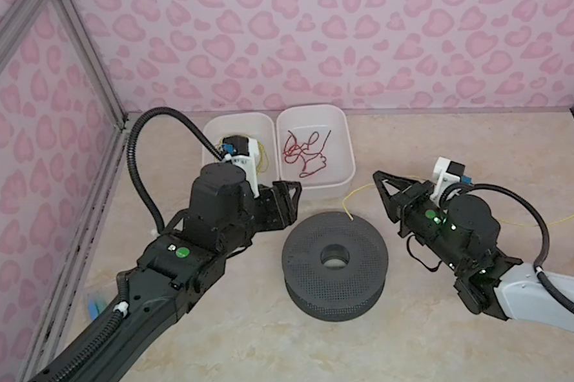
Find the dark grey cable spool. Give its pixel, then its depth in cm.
(343, 286), 86.3 cm
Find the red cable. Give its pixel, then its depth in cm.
(293, 150), 114.4 cm
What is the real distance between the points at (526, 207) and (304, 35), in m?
0.597
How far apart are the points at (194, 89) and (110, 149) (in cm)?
26.4
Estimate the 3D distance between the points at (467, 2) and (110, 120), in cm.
91.0
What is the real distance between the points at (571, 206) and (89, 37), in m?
1.125
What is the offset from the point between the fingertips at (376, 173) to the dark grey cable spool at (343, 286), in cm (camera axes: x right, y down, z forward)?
-5.4, 20.3, 4.3
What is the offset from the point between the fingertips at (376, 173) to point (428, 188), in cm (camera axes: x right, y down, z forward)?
7.0, 1.8, -8.6
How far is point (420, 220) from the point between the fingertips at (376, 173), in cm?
12.3
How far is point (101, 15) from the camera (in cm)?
104.8
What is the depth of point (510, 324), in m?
0.889
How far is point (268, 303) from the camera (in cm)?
91.7
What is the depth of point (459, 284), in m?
0.682
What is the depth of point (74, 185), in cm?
108.6
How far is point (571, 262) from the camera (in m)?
0.967
